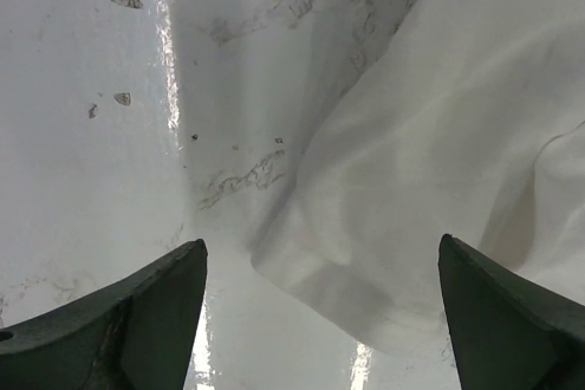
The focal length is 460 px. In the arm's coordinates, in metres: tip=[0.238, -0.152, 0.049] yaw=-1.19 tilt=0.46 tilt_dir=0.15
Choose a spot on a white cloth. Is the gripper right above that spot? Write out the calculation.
White cloth: pixel (522, 121)
Spot straight below the gripper: (310, 197)
Offset right in the image ≈ 0.084 m
Offset up in the image ≈ 0.029 m
Image right, in the arm's axes = (cos(yaw), sin(yaw)) = (cos(-1.19), sin(-1.19)) = (0.372, -0.928)
Image up, in the arm's axes = (-sin(yaw), cos(yaw)) = (0.928, 0.372)
Move = offset right × image right + offset up × image up = 0.084 × (0.372, -0.928) + 0.029 × (0.928, 0.372) = (0.058, -0.067) m
Goal = tip + move = (0.238, -0.152) + (0.058, -0.067) = (0.296, -0.219) m
Distance to move = √(0.058² + (-0.067)²) = 0.089 m
Lined up (within 0.02 m)? 0.089 ≥ 0.02, so no
